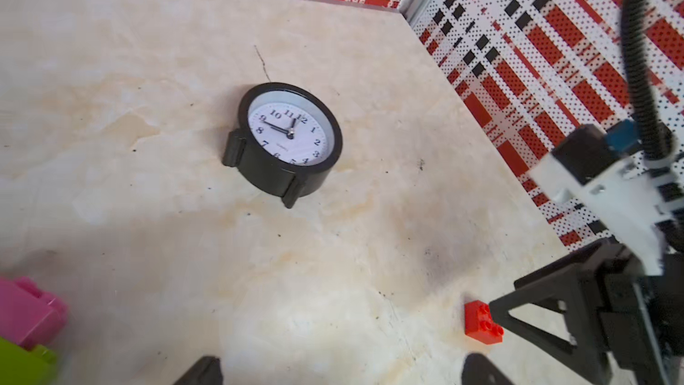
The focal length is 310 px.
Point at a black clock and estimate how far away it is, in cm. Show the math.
Location: (285, 140)
Edge pixels: (238, 109), (329, 170)
Span in the image = sqrt((329 - 238)**2 + (170 - 109)**2) = 110 px
True span ~ 9.6 cm
Depth = focal length * true span / span in the image = 310 * 9.6 / 110 = 27.1 cm
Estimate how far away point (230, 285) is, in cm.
24.3
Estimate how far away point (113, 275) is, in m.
0.212
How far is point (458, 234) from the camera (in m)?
0.389
